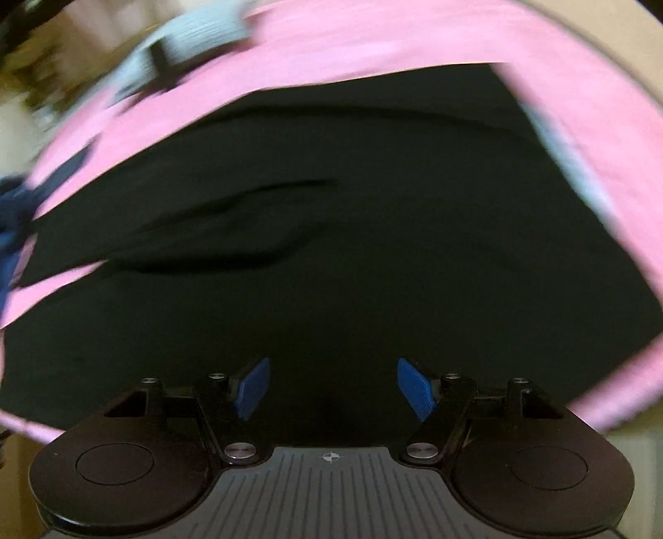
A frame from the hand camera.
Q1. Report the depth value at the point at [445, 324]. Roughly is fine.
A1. 19 centimeters

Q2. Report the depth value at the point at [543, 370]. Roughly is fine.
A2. 16 centimeters

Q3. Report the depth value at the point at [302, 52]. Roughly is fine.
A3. 47 centimeters

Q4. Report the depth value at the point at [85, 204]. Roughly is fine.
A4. 41 centimeters

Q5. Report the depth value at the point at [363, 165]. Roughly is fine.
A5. 26 centimeters

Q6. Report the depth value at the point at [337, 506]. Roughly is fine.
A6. 4 centimeters

